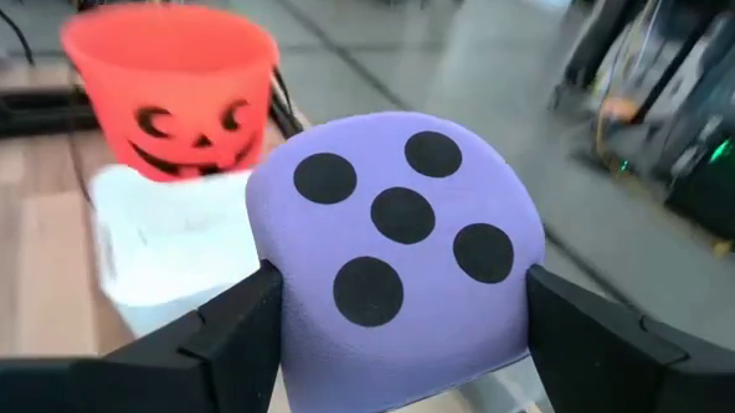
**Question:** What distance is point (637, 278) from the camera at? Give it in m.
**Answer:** Somewhere near 1.72 meters.

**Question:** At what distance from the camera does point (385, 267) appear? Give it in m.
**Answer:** Roughly 0.10 meters.

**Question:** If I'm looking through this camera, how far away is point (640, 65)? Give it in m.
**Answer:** The camera is 2.95 meters from point (640, 65).

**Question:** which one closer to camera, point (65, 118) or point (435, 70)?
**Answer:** That would be point (65, 118).

